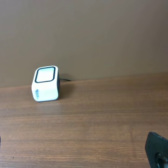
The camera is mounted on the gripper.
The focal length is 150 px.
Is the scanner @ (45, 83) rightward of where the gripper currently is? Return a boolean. false
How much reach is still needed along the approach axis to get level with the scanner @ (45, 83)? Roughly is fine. ~39cm
